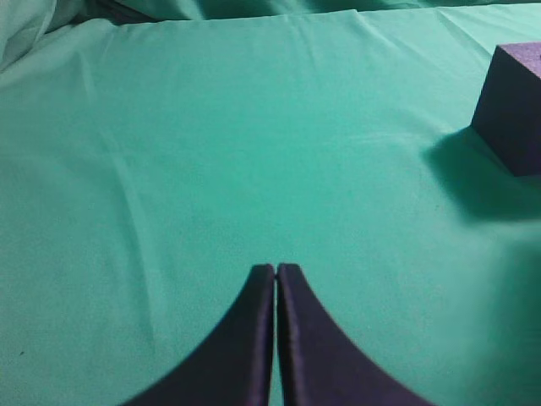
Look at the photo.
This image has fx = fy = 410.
Prompt: Tell me how the hand must move, in its own frame, to be at the dark foam cube. A rough figure will do. Reply in plain English.
Response: You'd move 19 centimeters to the right, 0 centimeters up and 24 centimeters forward.

